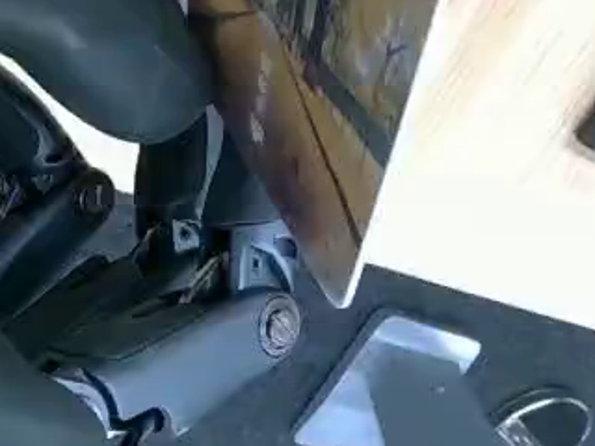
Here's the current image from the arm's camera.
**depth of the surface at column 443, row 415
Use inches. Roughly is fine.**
58 in

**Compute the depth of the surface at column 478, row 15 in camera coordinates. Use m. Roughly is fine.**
0.29 m

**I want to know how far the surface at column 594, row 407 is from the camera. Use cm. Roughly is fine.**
203 cm

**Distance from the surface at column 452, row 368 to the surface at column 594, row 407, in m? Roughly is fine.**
0.60 m

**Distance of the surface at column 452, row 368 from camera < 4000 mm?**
yes

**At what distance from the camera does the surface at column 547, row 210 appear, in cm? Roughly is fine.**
37 cm

